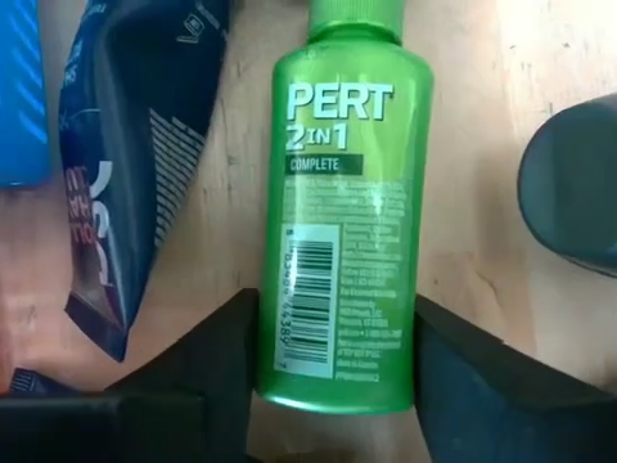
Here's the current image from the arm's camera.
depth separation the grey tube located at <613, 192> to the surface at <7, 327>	1 inch
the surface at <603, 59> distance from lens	5 inches
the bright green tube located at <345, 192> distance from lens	3 inches
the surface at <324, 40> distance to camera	4 inches
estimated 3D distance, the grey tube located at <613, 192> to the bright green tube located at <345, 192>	2 inches
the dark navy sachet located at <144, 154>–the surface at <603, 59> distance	5 inches
